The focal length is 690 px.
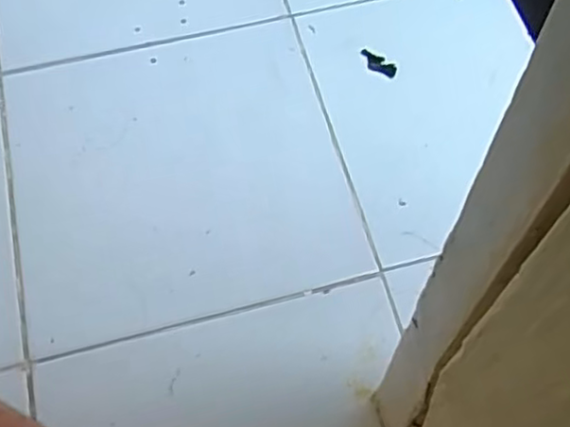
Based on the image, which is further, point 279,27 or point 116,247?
point 279,27

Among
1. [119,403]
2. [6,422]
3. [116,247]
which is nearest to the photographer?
[6,422]

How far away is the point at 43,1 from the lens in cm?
87.7

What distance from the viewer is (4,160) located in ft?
2.085

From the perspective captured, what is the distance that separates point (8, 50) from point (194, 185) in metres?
0.397

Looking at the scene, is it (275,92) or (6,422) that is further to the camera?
(275,92)

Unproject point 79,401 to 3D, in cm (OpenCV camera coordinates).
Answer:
(-15.9, 14.6, 53.9)

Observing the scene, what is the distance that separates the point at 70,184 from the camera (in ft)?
2.083

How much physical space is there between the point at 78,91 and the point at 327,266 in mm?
303

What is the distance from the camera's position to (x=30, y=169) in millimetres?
643

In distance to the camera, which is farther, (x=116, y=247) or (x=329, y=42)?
(x=329, y=42)

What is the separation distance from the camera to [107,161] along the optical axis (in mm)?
643

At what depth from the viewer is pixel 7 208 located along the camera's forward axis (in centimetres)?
62.4

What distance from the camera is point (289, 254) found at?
1.941ft

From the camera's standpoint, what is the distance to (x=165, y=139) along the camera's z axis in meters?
0.651

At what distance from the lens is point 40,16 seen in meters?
0.885

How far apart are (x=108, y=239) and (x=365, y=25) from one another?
332 millimetres

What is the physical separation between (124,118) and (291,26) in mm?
188

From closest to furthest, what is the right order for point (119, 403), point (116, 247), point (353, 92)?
point (119, 403) < point (116, 247) < point (353, 92)

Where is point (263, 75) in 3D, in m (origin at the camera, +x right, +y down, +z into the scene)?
(-0.021, -0.132, 0.659)

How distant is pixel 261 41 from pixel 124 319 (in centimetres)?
29.7

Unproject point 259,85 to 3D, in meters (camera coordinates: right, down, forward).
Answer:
(-0.024, -0.122, 0.657)

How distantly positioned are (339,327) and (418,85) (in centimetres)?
26.0
